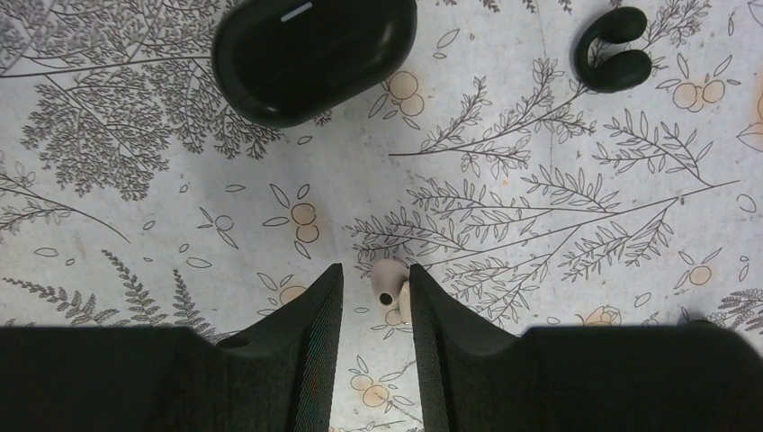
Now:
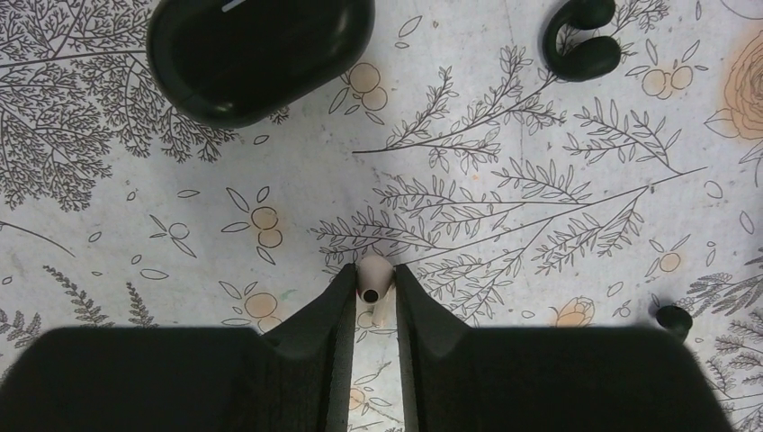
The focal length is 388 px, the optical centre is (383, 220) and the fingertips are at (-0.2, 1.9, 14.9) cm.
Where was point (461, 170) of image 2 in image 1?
[491, 175]
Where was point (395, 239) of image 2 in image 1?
[426, 239]
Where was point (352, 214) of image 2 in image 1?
[385, 214]
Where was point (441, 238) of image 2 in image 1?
[470, 240]
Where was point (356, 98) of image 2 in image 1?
[395, 104]
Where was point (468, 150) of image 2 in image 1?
[499, 156]
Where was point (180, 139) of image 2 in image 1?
[231, 137]
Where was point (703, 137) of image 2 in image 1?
[735, 150]
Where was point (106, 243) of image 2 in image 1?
[158, 231]
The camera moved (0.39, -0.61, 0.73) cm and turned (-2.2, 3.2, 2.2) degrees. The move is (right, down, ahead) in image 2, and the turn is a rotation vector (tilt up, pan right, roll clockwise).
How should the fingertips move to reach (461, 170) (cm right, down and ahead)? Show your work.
Same point in image 1: (491, 175)
Lens distortion: small
With the camera's turn undone = (491, 175) rotated by (2.2, -3.2, -2.2) degrees = (466, 157)
Shift in y = 157 - 170 = -13 px
Pixels from centre = 157 - 220 = -63 px
Depth = (focal length × move down - pixels from centre × move ahead) / shift = (388 × (-0.61) - (-63) × 0.73) / (-13) = (-236.68 - (-45.99)) / (-13) = -190.69 / (-13) = 14.7 cm
Right of the camera = (x - centre x) × depth / focal length = (461 - 383) × 14.7 / 388 = 3.0 cm
Down from the camera = (y - centre y) × depth / focal length = (170 - 220) × 14.7 / 388 = -1.9 cm
Offset = (right, down, depth) - fingertips = (3.0, -1.9, 14.7) - (-0.2, 1.9, 14.9) = (3.2, -3.8, -0.2) cm
Would the fingertips close on that exact spot? no
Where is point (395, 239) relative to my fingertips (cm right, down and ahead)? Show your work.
Same point in image 1: (426, 239)
Lens distortion: small
With the camera's turn undone = (426, 239) rotated by (2.2, -3.2, -2.2) degrees = (405, 223)
Shift in y = 223 - 239 = -16 px
Pixels from centre = 223 - 220 = 3 px
Depth = (focal length × move down - pixels from centre × move ahead) / shift = (388 × (-0.61) - 3 × 0.73) / (-16) = (-236.68 - 2.19) / (-16) = -238.87 / (-16) = 14.9 cm
Right of the camera = (x - centre x) × depth / focal length = (395 - 383) × 14.9 / 388 = 0.5 cm
Down from the camera = (y - centre y) × depth / focal length = (239 - 220) × 14.9 / 388 = 0.7 cm
Offset = (right, down, depth) - fingertips = (0.5, 0.7, 14.9) - (-0.2, 1.9, 14.9) = (0.7, -1.2, 0.0) cm
Would the fingertips close on that exact spot? maybe
